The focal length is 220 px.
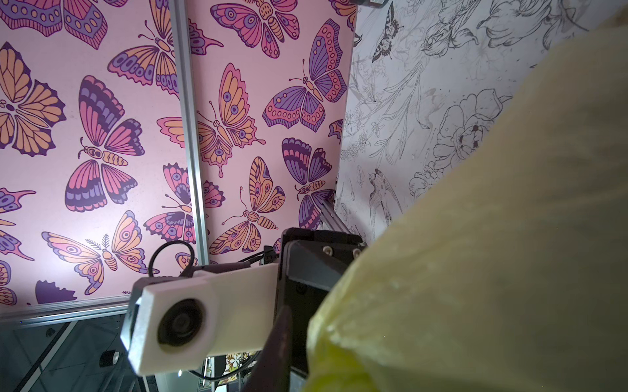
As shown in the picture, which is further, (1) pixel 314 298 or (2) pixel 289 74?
(2) pixel 289 74

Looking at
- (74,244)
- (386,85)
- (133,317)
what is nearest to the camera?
(133,317)

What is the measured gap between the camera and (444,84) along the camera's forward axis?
11.67 inches

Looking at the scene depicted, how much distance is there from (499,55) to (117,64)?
688 millimetres

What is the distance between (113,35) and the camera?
457 millimetres

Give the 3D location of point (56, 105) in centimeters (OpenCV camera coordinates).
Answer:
(-57.0, -18.8, 47.5)

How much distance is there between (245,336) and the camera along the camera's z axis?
0.140m

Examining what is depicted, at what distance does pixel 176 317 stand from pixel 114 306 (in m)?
0.807

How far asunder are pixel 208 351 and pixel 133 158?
0.617 metres

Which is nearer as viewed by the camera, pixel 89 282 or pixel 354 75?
pixel 354 75

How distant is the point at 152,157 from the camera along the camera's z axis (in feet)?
1.840

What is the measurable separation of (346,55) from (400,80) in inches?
11.81

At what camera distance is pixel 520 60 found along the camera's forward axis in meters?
0.216

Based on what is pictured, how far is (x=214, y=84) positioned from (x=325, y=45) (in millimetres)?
302

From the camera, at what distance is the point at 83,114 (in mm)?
493

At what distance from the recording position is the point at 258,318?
0.481ft

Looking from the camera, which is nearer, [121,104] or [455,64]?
[455,64]

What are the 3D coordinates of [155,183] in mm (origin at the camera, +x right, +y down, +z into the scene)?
(-424, -33, 585)

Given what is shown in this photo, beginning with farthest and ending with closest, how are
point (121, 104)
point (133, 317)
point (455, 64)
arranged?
point (121, 104), point (455, 64), point (133, 317)

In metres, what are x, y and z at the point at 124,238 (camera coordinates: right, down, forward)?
(-0.534, 0.113, 0.615)

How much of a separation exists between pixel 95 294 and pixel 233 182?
518 mm

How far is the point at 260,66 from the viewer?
21.88 inches

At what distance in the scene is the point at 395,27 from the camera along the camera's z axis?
15.04 inches
